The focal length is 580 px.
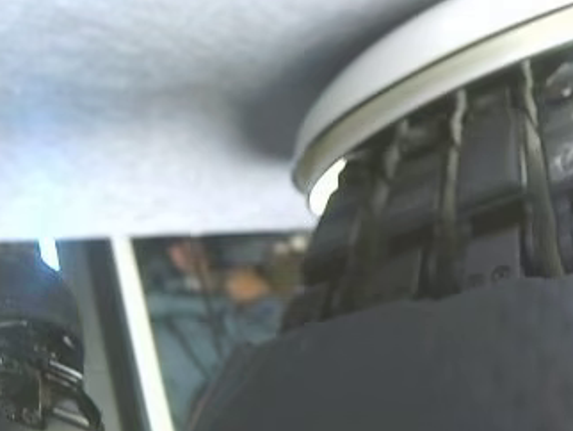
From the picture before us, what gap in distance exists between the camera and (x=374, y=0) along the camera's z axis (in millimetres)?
160

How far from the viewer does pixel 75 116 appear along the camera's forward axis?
18.1 centimetres

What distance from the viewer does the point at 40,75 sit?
0.508ft

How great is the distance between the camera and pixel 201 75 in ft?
0.579

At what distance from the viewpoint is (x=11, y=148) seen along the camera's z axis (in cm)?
19.1

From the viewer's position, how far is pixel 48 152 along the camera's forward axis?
200 mm

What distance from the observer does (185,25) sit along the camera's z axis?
15.0 cm

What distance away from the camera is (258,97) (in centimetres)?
19.9

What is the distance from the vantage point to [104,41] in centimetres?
14.8
